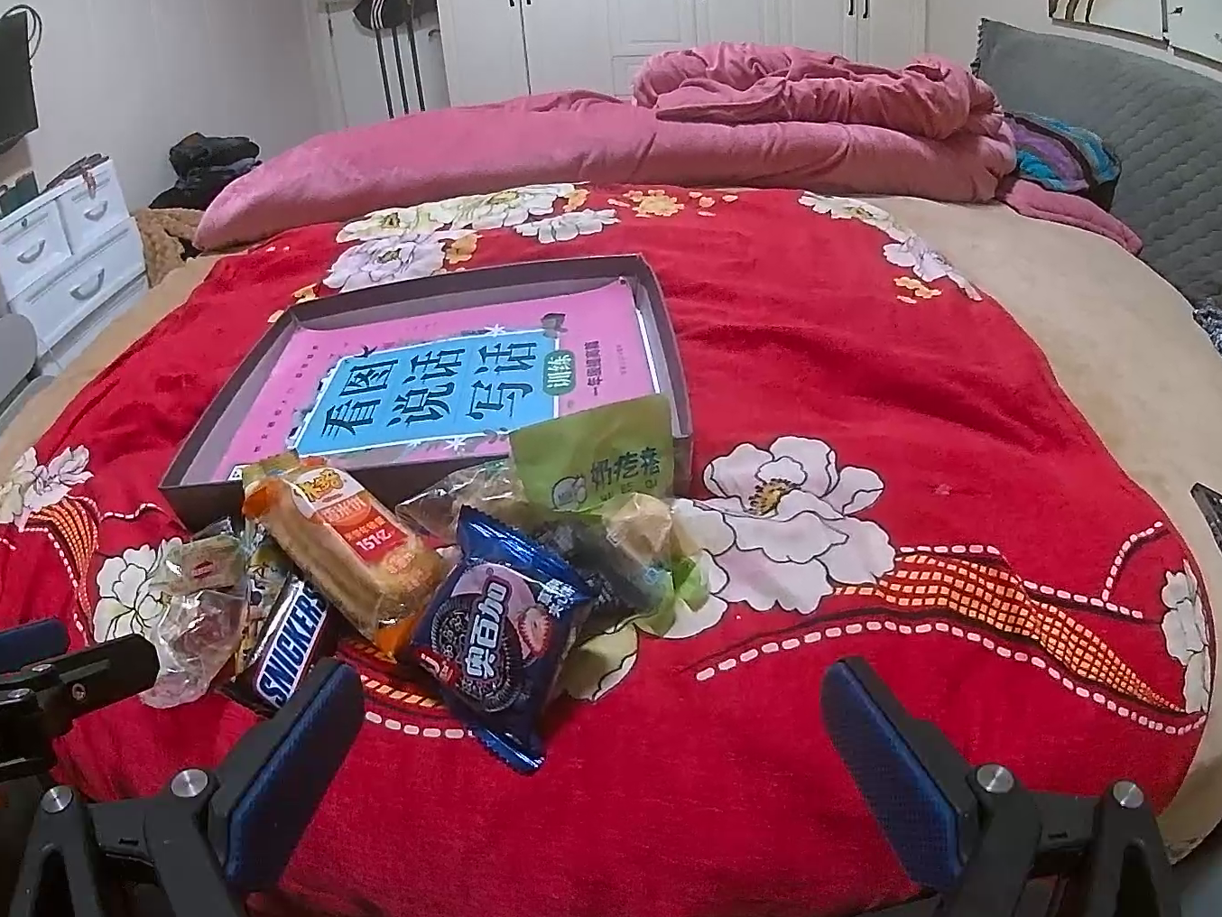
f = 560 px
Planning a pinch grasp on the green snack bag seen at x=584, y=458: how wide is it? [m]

about 0.037 metres

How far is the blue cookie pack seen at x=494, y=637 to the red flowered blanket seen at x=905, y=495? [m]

about 0.198 metres

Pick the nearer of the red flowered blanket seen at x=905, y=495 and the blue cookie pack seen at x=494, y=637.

the blue cookie pack

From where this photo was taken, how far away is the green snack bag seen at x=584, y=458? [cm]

about 21.0 centimetres

